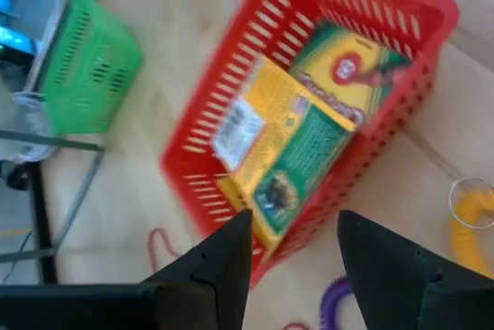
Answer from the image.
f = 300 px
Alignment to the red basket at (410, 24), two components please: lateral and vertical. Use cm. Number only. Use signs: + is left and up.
(-5.2, 7.1)

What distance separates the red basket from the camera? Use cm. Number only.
13.0

